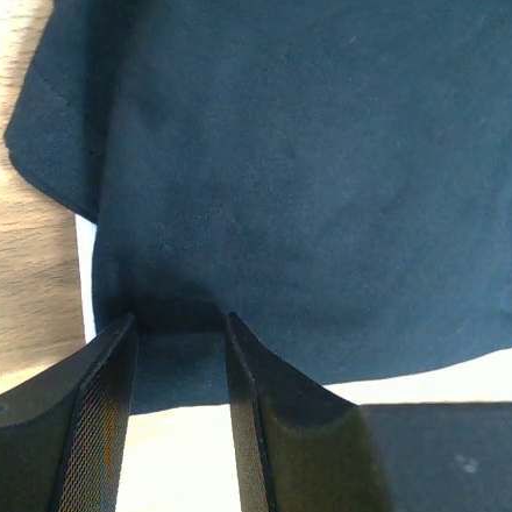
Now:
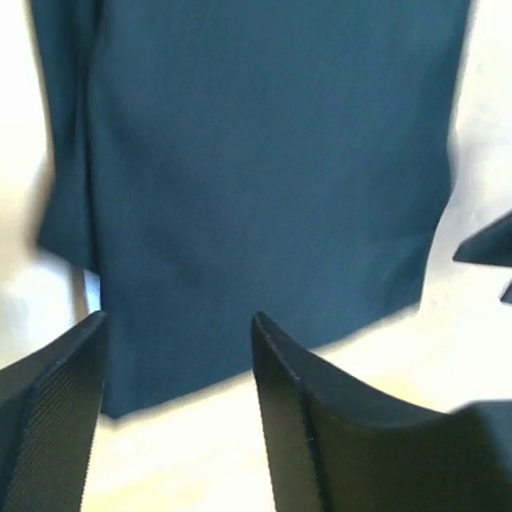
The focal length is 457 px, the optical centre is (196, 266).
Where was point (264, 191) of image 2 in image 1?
[401, 134]
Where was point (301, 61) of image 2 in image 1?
out of view
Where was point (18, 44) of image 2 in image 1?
out of view
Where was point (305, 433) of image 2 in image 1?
on the gripper
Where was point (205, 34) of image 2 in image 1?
out of view
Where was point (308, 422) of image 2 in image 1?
on the gripper
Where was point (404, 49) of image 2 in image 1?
out of view
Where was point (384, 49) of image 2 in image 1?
out of view
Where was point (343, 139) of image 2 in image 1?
out of view
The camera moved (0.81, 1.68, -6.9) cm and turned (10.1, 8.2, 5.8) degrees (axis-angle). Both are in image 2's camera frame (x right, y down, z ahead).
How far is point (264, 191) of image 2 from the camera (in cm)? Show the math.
Same point in image 1: (401, 134)
Lens distortion: small
With the camera's turn undone = (401, 134) rotated by (-10.1, -8.2, -5.8) degrees = (312, 207)
Disparity in x = 312 - 264 = 48 px
Pixels from centre = 312 - 196 = 116 px
Depth = (focal length * move right - pixels from centre * move ahead) / disparity = (457 * 0.81 - 116 * (-6.9)) / 48 = (370.17 - (-800.4)) / 48 = 1170.57 / 48 = 24.4 cm
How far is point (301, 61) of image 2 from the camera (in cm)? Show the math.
Same point in image 1: out of view, so can't triangulate
Estimated depth: about 22.9 cm
